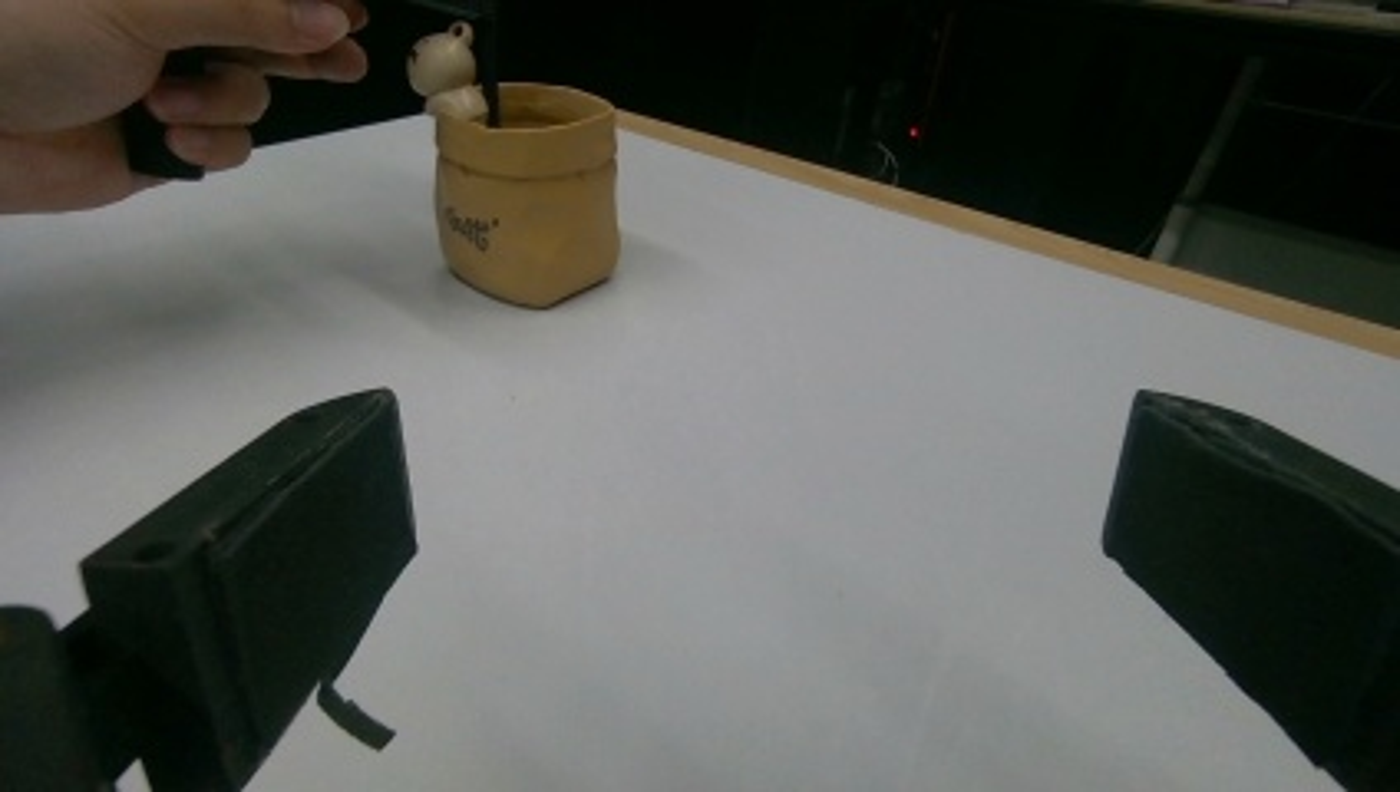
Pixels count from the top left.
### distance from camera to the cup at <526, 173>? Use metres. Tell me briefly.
Seen from the camera, the cup at <526, 173> lies at a depth of 0.278m.

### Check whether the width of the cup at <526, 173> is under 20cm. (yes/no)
Yes

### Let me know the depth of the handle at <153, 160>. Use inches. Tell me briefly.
The camera is separated from the handle at <153, 160> by 10.3in.

